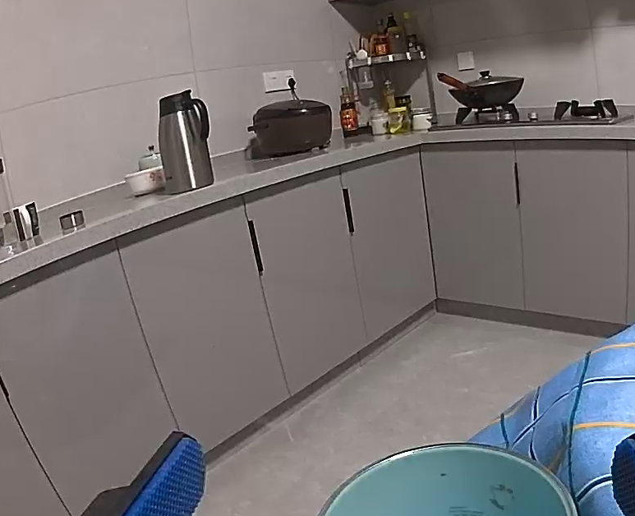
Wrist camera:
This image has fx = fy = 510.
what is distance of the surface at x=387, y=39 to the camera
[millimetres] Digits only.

2298

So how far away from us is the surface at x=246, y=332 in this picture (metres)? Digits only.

1.445

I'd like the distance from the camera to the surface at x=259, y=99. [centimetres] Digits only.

208.4

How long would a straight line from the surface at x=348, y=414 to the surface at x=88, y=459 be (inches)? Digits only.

32.2

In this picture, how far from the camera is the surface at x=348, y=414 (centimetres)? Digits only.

155.6

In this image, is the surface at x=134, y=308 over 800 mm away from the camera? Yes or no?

Yes.

